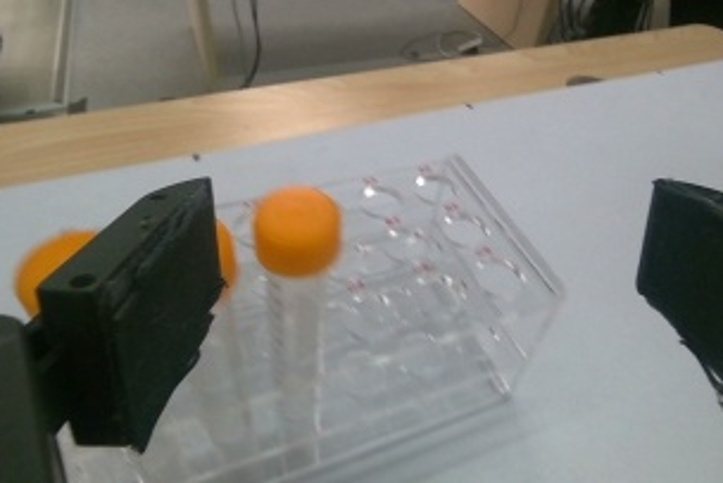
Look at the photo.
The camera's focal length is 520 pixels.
Q: How wide is the orange cap at 296,222 from the gripper's point of view (millimeters)?
A: 19mm.
